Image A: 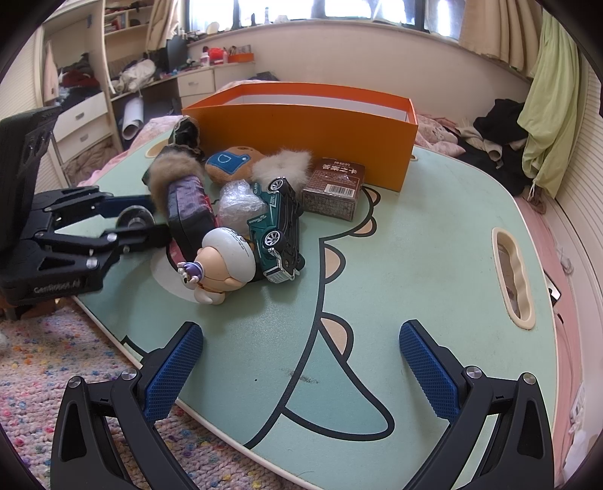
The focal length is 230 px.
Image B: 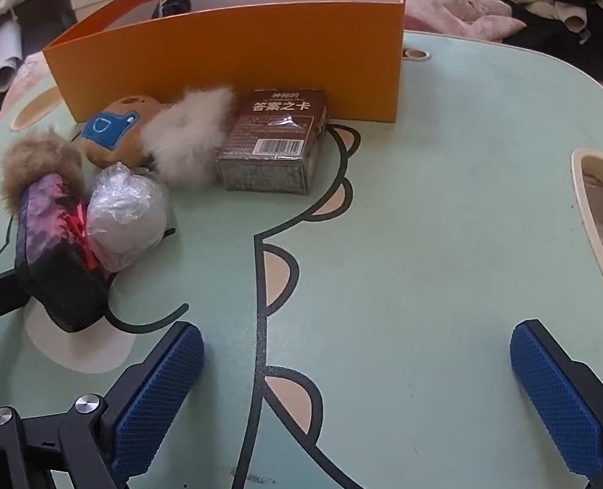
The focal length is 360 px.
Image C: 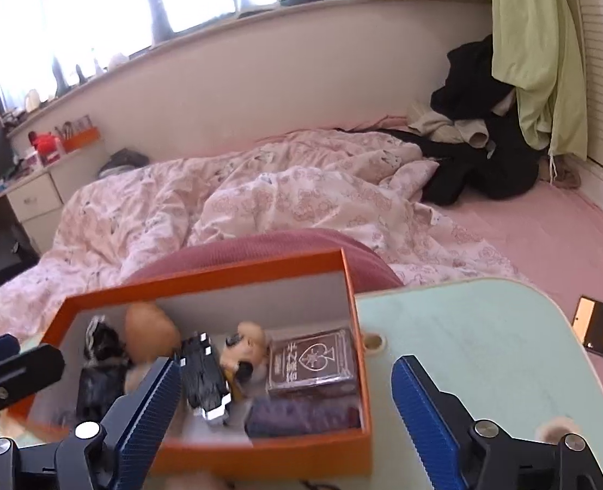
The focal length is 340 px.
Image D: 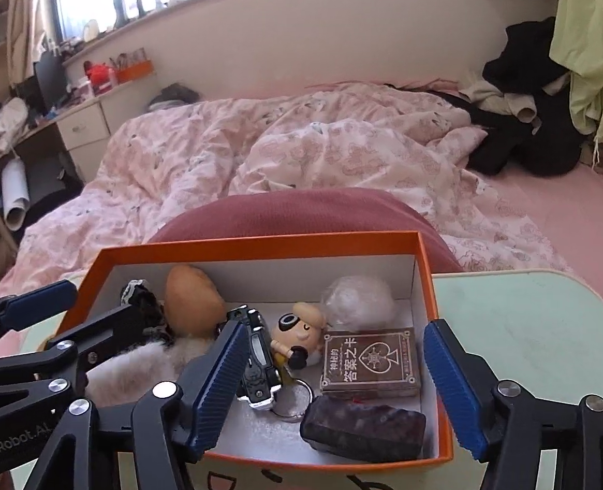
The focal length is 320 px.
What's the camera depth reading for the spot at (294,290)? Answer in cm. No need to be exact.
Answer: 22 centimeters
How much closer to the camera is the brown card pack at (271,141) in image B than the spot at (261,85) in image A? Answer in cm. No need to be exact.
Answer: 11 centimeters
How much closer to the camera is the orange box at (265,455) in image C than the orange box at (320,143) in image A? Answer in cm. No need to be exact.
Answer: 6 centimeters
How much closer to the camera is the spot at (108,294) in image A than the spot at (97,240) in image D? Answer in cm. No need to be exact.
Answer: 50 centimeters
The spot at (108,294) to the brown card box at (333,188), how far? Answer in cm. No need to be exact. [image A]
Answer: 18 centimeters
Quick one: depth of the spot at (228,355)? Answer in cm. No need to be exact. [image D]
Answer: 10 centimeters
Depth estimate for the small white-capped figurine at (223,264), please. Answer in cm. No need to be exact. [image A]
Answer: 11 centimeters
